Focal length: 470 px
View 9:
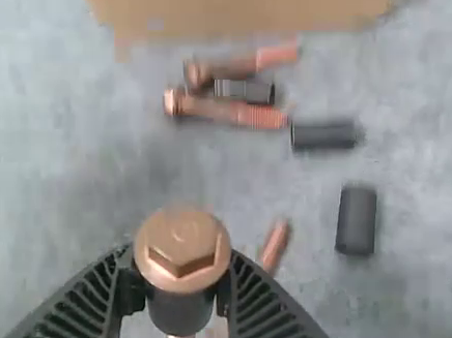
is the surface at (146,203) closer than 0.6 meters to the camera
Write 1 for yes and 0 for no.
1
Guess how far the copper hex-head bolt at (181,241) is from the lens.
It's about 0.110 meters away.
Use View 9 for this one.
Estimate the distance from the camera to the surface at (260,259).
Maybe 0.247 meters.
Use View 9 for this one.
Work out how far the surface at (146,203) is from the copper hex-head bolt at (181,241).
approx 0.170 meters
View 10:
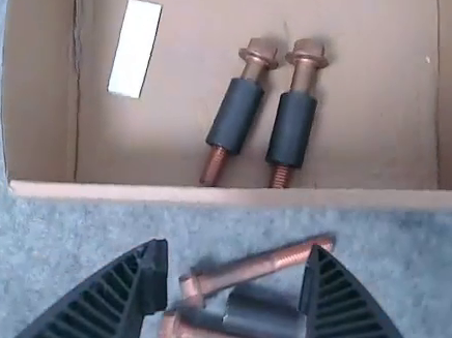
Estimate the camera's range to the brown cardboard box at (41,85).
Estimated at 0.207 meters.
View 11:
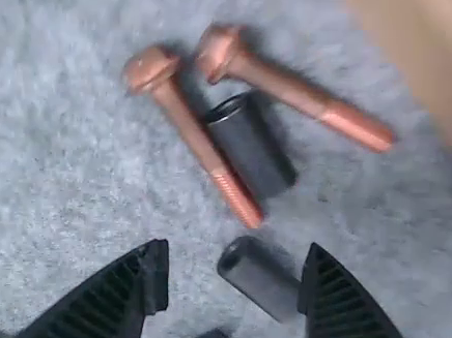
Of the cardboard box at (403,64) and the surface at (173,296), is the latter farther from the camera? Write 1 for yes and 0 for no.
1
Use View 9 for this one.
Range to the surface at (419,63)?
0.299 meters or so.
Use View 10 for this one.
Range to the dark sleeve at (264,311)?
0.213 meters, roughly.
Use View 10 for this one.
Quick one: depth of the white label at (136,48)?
0.240 meters.
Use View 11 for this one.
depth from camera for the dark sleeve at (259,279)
I'd estimate 0.173 meters.
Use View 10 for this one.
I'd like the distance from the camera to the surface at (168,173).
About 0.235 meters.
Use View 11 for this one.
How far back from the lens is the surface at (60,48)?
0.154 meters.
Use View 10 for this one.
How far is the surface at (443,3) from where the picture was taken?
0.232 meters.
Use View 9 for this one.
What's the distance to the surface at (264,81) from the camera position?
Looks like 0.310 meters.
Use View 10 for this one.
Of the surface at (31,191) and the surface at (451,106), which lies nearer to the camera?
It looks like the surface at (31,191) is nearer.
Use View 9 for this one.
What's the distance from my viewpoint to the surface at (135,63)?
About 0.335 meters.
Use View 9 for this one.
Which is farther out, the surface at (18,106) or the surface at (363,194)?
Looks like the surface at (18,106).
